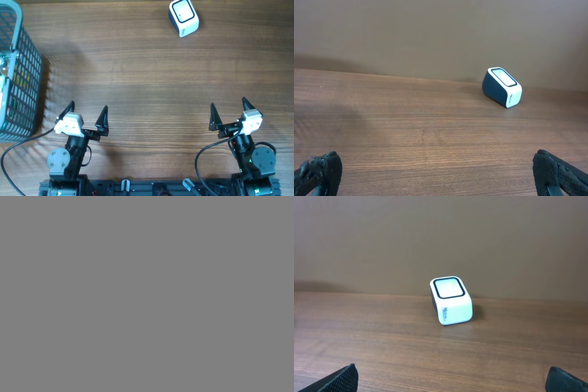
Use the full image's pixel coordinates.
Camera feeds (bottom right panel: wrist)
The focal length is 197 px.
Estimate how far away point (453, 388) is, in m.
0.318
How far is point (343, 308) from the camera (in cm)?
61.6
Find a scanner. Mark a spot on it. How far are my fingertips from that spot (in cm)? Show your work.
Where the fingertips would meet: pixel (451, 375), depth ~ 9.5 cm
Scanner: pixel (451, 299), depth ~ 48.4 cm
Forward = object depth - fingertip depth = 48.4 - 9.5 = 38.9 cm
Right of the fingertips ~ -0.2 cm
Down from the fingertips ~ -4.5 cm
Total distance = sqrt(forward**2 + right**2 + down**2) = sqrt(38.9**2 + (-0.2)**2 + (-4.5)**2) = 39.2 cm
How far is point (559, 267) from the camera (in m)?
0.539
